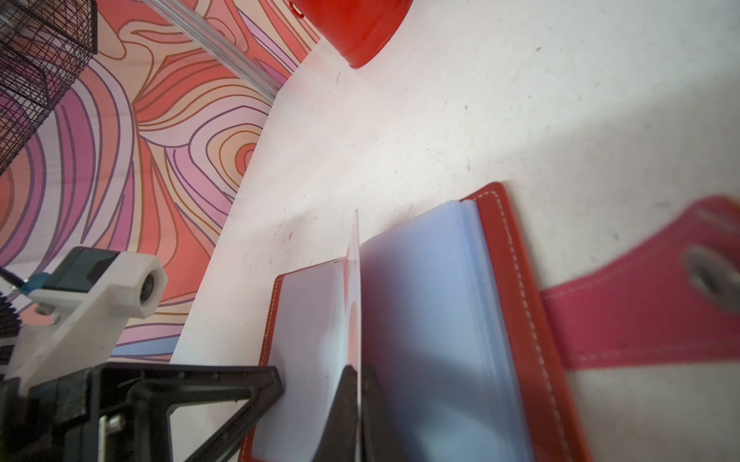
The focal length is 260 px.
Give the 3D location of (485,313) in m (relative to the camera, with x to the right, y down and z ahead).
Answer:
(0.043, 0.026, 0.085)

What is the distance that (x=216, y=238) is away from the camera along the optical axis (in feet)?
1.73

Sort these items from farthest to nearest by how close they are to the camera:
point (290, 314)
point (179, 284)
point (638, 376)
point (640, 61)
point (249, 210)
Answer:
point (179, 284) → point (249, 210) → point (290, 314) → point (640, 61) → point (638, 376)

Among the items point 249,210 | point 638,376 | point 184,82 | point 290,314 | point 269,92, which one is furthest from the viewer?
point 269,92

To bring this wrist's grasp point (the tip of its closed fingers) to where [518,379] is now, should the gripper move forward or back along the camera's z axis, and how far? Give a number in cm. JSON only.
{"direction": "back", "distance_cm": 2.1}

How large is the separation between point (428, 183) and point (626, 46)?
0.272ft

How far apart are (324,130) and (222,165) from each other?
37.1 cm

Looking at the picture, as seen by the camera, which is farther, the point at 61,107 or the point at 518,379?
the point at 61,107

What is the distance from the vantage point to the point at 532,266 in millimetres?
87

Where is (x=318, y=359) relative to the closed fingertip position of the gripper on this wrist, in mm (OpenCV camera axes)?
(-17, 12, 40)

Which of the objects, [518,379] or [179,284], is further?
[179,284]

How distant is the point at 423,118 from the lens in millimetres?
163

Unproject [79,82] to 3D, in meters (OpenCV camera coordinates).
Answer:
(-0.461, -0.233, 0.434)

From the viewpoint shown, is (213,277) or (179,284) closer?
(213,277)

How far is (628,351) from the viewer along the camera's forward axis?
0.210 feet

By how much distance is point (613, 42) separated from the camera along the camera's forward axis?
0.10m

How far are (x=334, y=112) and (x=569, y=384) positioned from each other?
0.924 ft

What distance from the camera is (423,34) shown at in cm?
20.5

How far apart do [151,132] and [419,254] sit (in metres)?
0.59

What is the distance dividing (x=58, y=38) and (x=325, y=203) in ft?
1.74

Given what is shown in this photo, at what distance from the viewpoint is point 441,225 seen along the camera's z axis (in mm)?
108

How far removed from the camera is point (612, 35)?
0.10 metres

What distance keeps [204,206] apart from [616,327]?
594 mm

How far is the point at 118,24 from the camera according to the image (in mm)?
482

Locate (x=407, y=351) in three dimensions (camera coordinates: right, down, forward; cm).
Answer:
(2.0, 4.4, 10.0)

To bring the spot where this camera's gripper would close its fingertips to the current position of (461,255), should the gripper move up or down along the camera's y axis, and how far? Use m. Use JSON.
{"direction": "up", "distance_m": 0.042}

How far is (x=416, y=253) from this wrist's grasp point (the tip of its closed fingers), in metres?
0.05
